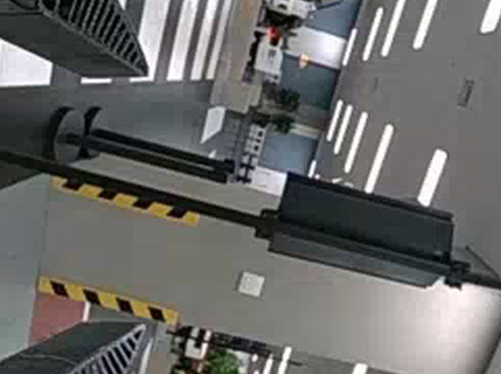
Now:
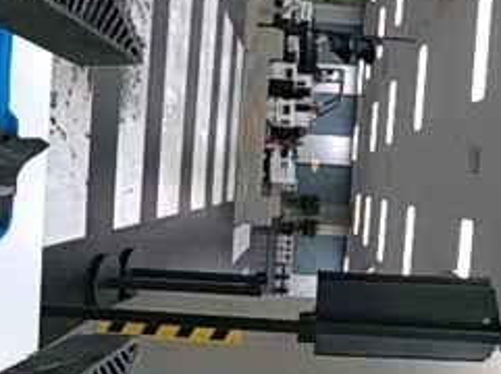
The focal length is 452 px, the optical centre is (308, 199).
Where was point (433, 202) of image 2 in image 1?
[413, 126]
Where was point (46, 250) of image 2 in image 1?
[2, 90]
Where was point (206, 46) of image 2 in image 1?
out of view
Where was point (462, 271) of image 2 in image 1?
[424, 198]
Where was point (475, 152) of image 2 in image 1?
[468, 85]
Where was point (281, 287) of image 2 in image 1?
[244, 177]
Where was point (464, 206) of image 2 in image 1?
[443, 137]
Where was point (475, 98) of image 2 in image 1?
[484, 28]
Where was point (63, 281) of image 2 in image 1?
[19, 126]
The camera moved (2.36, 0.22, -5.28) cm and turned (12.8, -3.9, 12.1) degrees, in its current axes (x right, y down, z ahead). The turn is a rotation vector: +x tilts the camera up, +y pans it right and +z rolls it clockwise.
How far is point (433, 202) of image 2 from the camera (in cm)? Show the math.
Same point in image 1: (413, 126)
Lens distortion: small
With the camera's turn undone = (413, 126) rotated by (-12.8, 3.9, -12.1) degrees = (437, 203)
Shift in x = 437 − 433 = 4 px, too small to triangulate
Depth ≈ 547.9 cm
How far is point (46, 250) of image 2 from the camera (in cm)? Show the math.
Same point in image 1: (2, 90)
Lens distortion: small
With the camera's turn undone = (2, 90) rotated by (-12.8, 3.9, -12.1) degrees = (44, 254)
Shift in y = 254 − 250 = 4 px, too small to triangulate
Depth ≈ 185.8 cm
